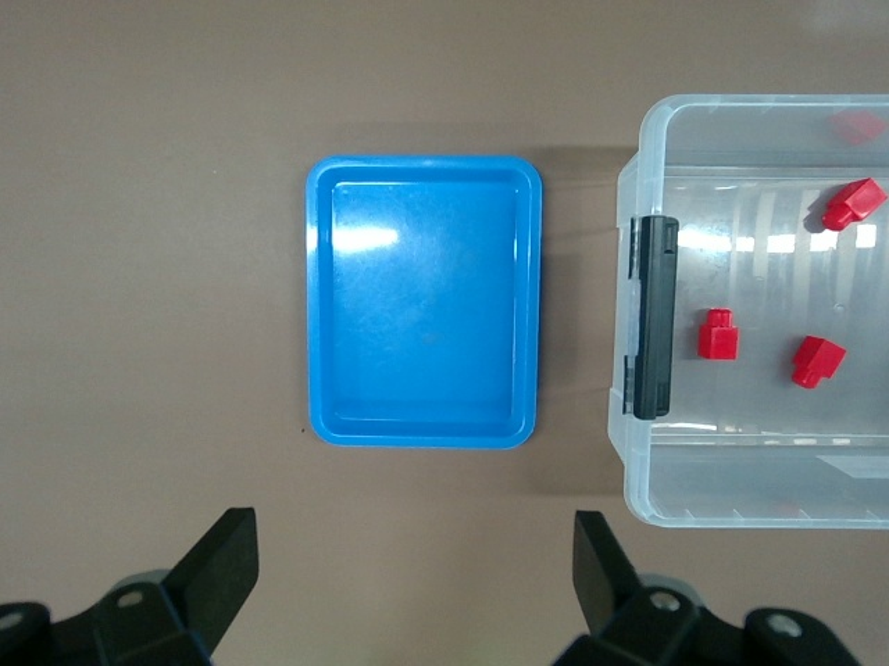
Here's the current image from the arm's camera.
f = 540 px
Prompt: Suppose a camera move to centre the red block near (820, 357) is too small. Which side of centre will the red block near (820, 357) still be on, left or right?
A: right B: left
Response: A

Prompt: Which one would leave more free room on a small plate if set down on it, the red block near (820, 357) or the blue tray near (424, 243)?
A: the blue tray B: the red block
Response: B

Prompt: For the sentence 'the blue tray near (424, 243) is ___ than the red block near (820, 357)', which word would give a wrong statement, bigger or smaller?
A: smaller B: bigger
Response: A

